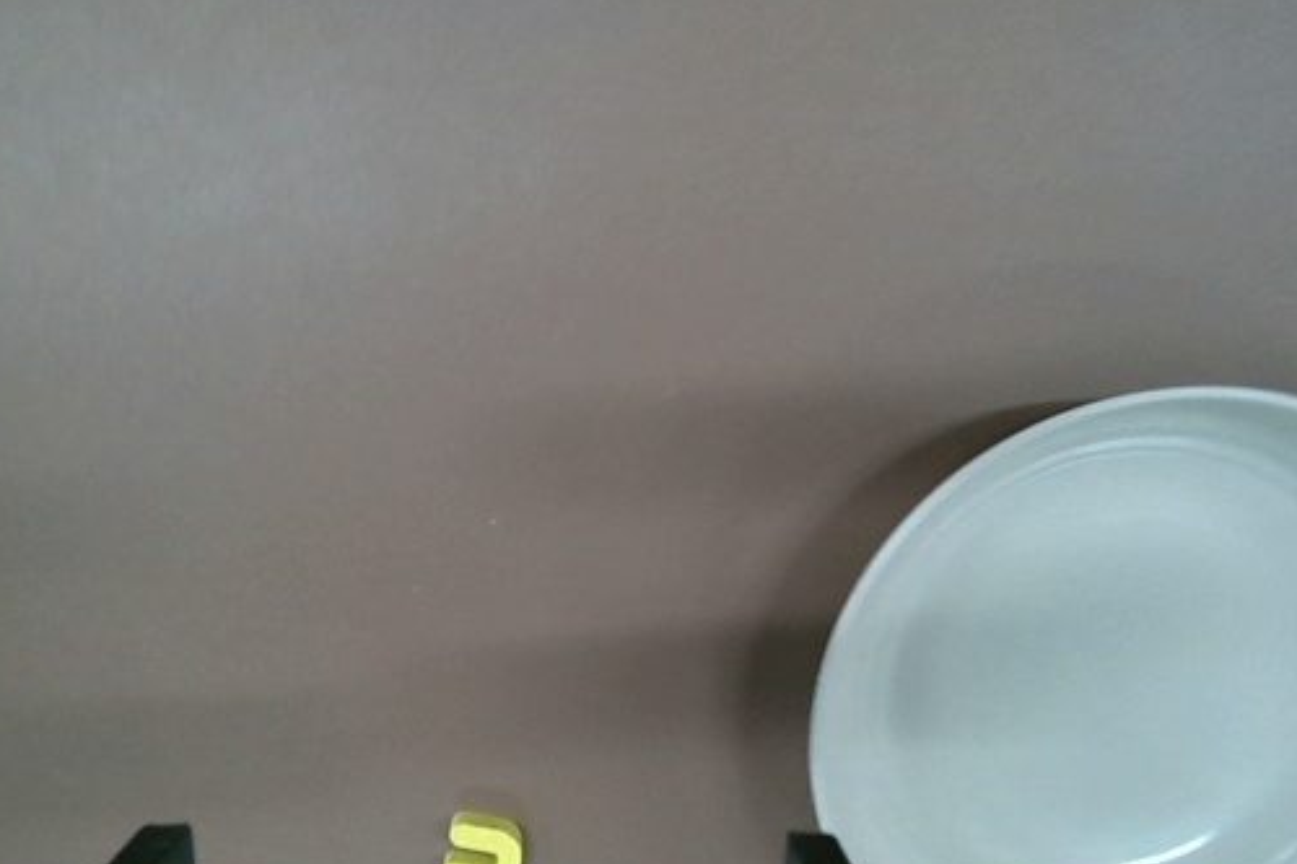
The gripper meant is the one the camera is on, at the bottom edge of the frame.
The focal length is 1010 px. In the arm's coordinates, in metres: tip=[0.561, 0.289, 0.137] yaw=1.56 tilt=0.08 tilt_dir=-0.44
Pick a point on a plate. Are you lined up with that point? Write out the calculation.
Plate: at (1103, 704)
Spot straight below the gripper: (539, 596)
Offset right in the image ≈ 0.172 m
Offset up in the image ≈ -0.033 m
Image right, in the arm's axes = (cos(yaw), sin(yaw)) = (cos(1.56), sin(1.56)) = (0.011, 1.000)
Image up, in the arm's axes = (-sin(yaw), cos(yaw)) = (-1.000, 0.011)
Move = offset right × image right + offset up × image up = 0.172 × (0.011, 1.000) + (-0.033) × (-1.000, 0.011) = (0.035, 0.172) m
Target = tip + move = (0.561, 0.289) + (0.035, 0.172) = (0.596, 0.461) m
Length of the move = √(0.035² + 0.172²) = 0.176 m
Lined up (within 0.02 m)? 0.176 ≥ 0.02, so no
